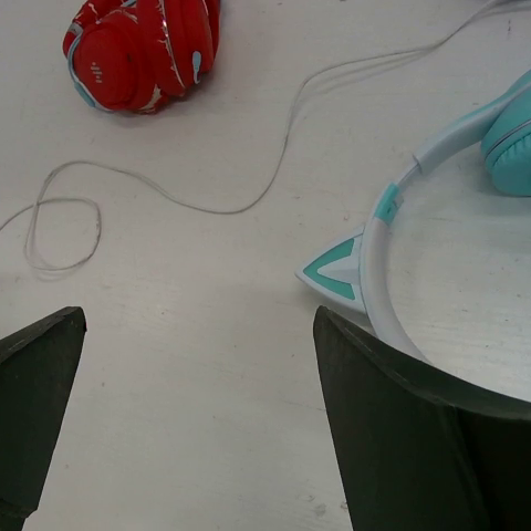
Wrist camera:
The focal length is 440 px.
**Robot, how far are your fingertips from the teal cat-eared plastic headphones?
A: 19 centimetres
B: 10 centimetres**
A

